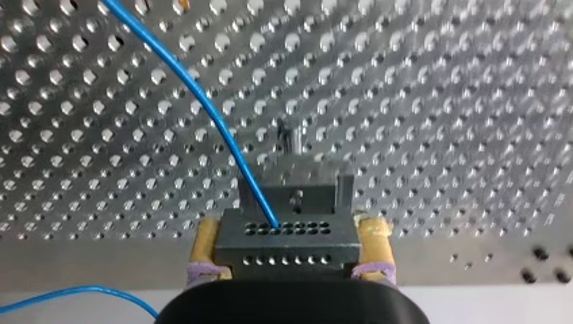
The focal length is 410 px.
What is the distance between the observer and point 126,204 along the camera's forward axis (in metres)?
0.308

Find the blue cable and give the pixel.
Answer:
(210, 108)

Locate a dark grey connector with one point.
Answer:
(287, 228)

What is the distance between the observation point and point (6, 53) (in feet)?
0.770

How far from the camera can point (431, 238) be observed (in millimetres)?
331

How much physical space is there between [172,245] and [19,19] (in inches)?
7.33

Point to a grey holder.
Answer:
(297, 192)

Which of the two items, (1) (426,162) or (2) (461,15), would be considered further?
(1) (426,162)

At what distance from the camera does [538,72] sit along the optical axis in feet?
0.810

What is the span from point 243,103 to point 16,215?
0.654ft

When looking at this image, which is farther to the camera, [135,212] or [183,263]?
[183,263]

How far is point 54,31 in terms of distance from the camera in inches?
8.99

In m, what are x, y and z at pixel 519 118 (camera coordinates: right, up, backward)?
(0.153, 0.037, -0.270)

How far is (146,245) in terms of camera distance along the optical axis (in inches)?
12.97

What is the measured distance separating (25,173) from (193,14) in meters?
0.171

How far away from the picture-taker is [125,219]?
0.312 m

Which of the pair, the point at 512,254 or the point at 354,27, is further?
the point at 512,254

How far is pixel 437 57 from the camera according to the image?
0.790 ft

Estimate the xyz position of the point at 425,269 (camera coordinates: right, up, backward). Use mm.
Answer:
(119, -83, -353)

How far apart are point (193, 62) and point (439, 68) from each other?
0.146 meters
